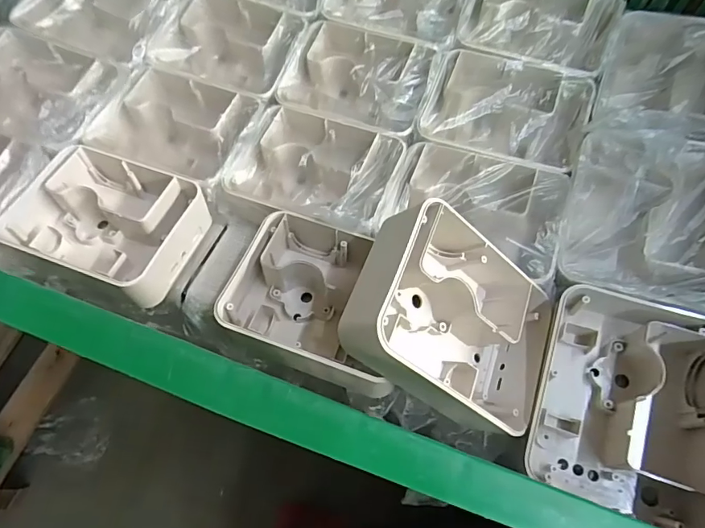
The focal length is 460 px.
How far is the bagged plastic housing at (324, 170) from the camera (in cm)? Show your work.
Opposite edges: (239, 144), (386, 191)
True size ~ 12.5 cm
Size in the image = sqrt((386 - 239)**2 + (191 - 144)**2) = 154 px
Depth = focal length * true size / size in the image = 460 * 12.5 / 154 = 37.3 cm
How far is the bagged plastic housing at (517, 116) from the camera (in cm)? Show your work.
Opposite edges: (431, 89), (584, 125)
True size ~ 13.3 cm
Size in the image = sqrt((584 - 431)**2 + (125 - 89)**2) = 157 px
Depth = focal length * true size / size in the image = 460 * 13.3 / 157 = 39.0 cm
